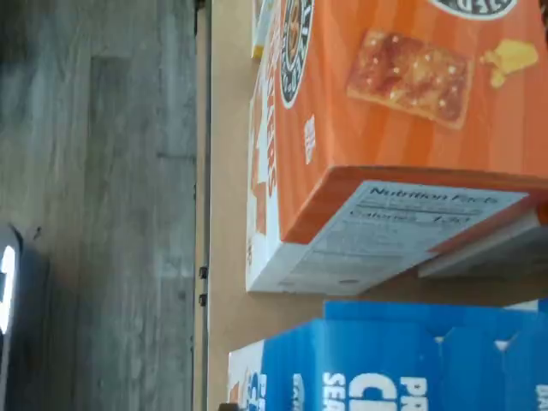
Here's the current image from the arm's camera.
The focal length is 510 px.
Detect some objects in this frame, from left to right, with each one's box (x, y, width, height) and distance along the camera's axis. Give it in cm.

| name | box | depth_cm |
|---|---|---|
| blue cracker box | [228, 303, 320, 108] | 11.9 |
| orange cracker box | [247, 0, 301, 295] | 13.7 |

